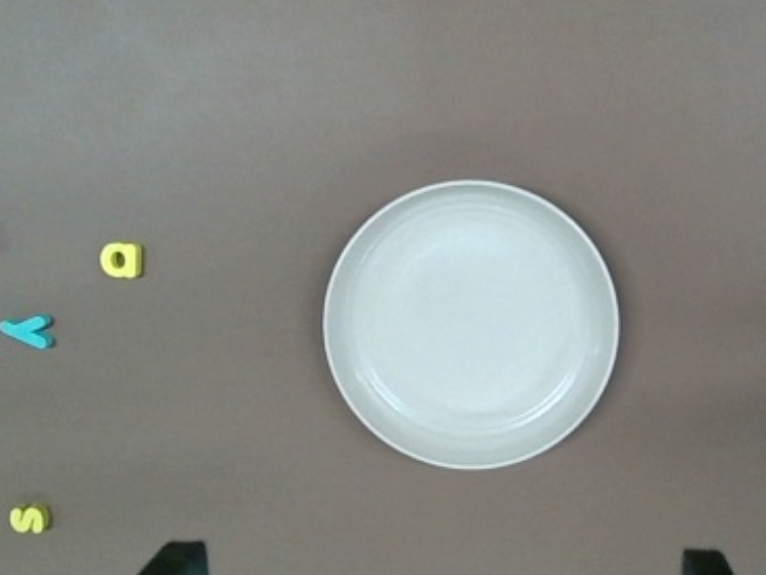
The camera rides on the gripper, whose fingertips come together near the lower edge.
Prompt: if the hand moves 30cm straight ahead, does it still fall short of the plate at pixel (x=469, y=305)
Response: Yes.

